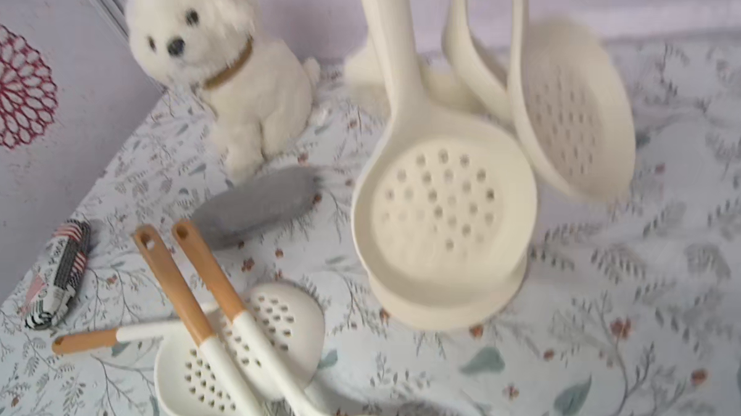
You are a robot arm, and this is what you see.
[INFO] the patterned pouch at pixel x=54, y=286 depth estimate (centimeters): 52.7
